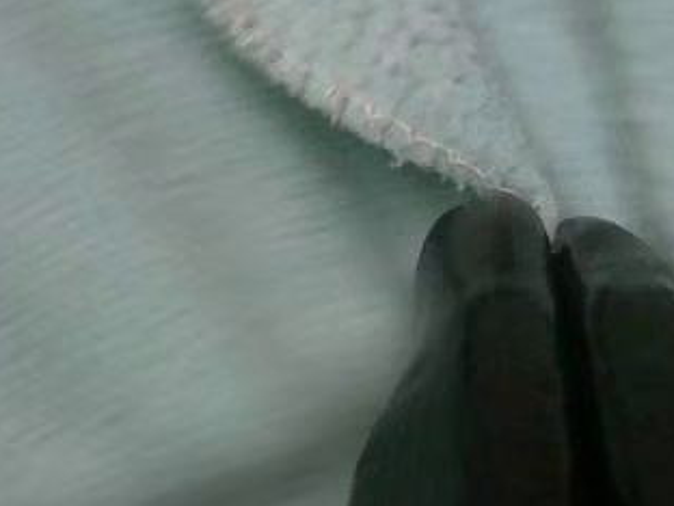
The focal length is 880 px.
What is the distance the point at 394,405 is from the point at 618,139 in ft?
0.137

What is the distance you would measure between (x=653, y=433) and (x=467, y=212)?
29 mm

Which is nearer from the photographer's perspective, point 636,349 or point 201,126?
point 636,349

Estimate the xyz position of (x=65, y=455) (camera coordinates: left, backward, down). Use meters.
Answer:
(0.026, -0.092, 0.020)

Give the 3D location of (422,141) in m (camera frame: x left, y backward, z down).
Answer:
(-0.009, -0.091, -0.012)

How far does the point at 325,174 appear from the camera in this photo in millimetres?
96

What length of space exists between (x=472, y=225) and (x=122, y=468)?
4.2 centimetres

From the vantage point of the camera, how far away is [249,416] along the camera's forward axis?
93 millimetres

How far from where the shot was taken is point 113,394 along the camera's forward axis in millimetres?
93

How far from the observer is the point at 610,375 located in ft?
0.210

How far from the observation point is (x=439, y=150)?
0.091 metres

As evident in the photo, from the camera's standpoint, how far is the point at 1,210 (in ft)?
0.319

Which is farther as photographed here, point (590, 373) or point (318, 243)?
point (318, 243)

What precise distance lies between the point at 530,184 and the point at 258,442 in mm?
39

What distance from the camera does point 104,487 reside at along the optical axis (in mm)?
91

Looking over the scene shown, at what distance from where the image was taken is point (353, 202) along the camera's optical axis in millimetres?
96

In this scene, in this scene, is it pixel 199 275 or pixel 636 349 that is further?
pixel 199 275

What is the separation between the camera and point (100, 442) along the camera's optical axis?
0.092 metres

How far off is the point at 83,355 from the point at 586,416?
0.174 ft

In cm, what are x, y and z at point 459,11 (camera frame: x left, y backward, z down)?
(-1.3, -9.3, -2.6)
